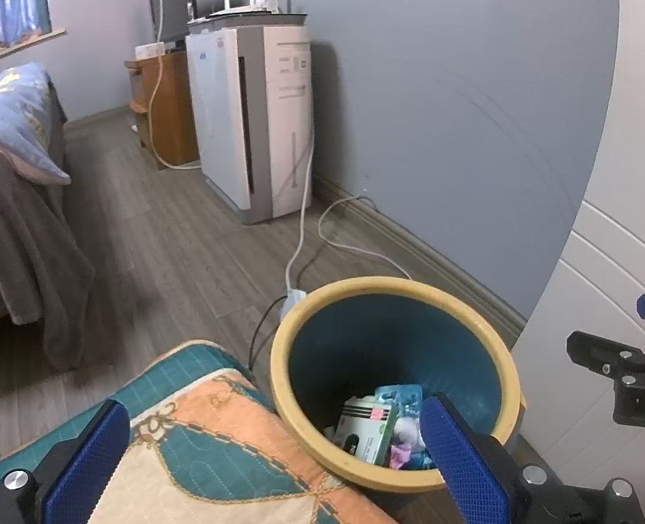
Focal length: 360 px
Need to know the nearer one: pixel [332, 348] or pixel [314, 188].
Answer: pixel [332, 348]
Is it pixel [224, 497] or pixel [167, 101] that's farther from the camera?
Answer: pixel [167, 101]
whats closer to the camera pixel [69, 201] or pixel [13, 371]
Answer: pixel [13, 371]
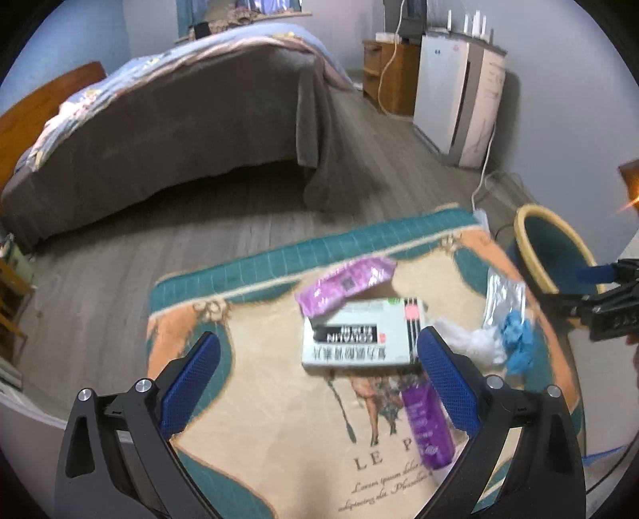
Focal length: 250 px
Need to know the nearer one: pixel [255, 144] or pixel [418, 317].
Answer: pixel [418, 317]
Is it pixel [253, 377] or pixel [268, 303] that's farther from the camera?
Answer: pixel [268, 303]
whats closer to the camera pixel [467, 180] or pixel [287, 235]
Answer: pixel [287, 235]
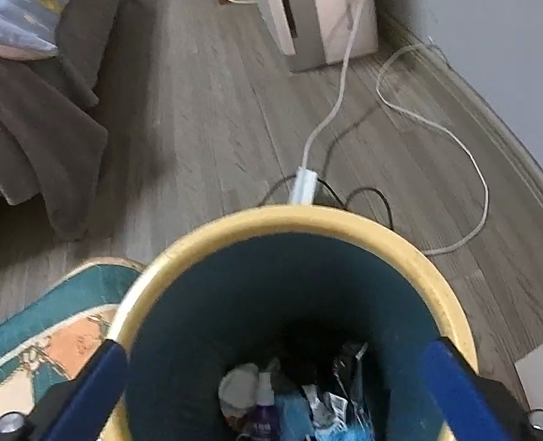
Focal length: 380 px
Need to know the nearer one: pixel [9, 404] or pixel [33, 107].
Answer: pixel [9, 404]
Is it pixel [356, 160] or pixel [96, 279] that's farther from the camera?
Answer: pixel [356, 160]
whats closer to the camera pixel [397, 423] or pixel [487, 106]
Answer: pixel [397, 423]
